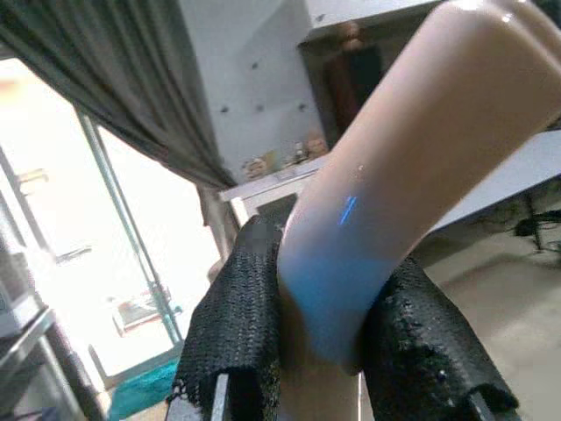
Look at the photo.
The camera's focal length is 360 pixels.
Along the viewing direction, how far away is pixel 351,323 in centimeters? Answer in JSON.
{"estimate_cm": 6.8}
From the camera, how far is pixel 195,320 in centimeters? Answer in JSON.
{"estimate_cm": 6.2}
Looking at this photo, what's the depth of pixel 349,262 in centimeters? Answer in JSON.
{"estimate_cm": 6.3}
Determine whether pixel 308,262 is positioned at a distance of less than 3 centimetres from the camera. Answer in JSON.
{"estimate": false}
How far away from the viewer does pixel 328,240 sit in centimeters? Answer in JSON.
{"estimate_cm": 6.3}
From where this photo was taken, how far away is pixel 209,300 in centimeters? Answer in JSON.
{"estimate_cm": 6.2}
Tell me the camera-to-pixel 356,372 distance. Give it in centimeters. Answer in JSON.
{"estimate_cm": 7.6}
